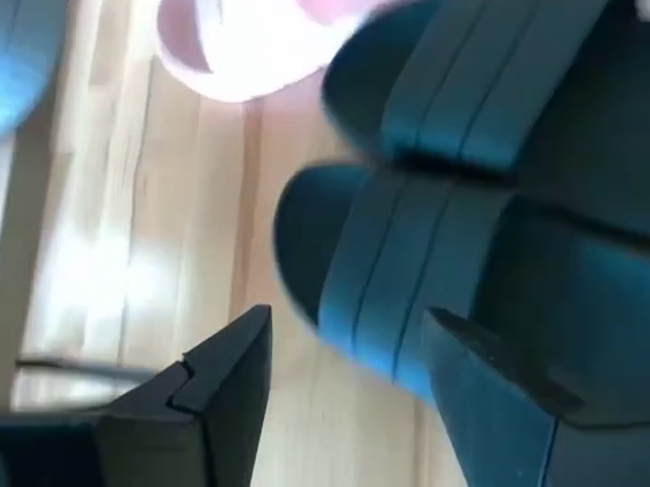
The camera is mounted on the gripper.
The Euclidean distance from the black slide at column 424, row 244 to the spot at pixel column 92, row 145 measures 30.9 centimeters.
Seen from the camera, the black slide at column 424, row 244 lies further off than the spot at pixel column 485, row 413 by about 9.3 centimeters.
From the spot at pixel column 332, row 414 to the spot at pixel column 485, row 413 it is 17.1 centimeters.
The range offset of the spot at pixel column 118, row 91 beyond the spot at pixel column 332, row 414 is 12.2 centimeters.
